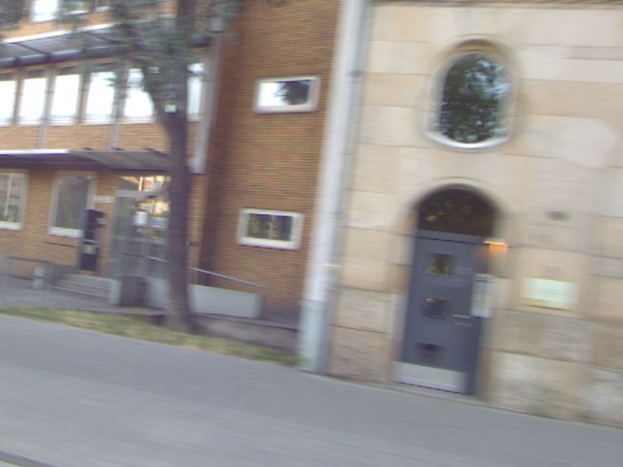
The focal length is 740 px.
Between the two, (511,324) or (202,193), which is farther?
(202,193)

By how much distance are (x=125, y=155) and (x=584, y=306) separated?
496 inches

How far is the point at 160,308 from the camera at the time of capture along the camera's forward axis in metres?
16.4

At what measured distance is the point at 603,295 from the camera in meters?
10.9

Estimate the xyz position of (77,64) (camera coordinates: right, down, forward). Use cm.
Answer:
(-315, -221, 971)

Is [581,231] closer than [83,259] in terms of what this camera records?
Yes

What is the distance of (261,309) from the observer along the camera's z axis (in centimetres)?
1736

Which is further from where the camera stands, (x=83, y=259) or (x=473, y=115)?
(x=83, y=259)

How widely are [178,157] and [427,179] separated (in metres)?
4.64

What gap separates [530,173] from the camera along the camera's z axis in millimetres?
10882

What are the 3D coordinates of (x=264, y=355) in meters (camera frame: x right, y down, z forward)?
(-0.76, 1.85, 11.76)

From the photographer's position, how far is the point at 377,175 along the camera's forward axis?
11.1 meters

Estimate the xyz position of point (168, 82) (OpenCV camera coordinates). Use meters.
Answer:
(-2.09, -2.13, 10.69)

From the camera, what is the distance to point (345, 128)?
11383 mm

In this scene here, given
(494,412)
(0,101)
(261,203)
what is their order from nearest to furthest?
(494,412), (261,203), (0,101)

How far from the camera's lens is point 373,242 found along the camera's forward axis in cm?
1107

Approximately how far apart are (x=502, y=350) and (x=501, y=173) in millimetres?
2318

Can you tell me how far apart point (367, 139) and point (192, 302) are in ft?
20.9

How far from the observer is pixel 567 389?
34.5 feet

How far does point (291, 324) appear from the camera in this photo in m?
15.2

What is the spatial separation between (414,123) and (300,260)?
658 cm

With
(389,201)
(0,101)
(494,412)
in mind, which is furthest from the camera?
(0,101)

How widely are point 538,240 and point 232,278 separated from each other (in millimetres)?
8712
